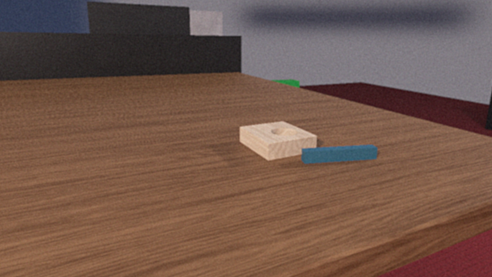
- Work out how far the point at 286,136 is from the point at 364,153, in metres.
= 0.093
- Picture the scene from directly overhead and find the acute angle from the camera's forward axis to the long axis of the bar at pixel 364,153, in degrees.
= 81
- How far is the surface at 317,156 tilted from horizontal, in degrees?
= 90
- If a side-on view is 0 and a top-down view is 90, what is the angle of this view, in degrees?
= 18
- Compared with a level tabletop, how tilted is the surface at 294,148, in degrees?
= 90
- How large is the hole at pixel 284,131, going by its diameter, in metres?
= 0.034
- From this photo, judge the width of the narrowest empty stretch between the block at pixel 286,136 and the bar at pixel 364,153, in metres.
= 0.015
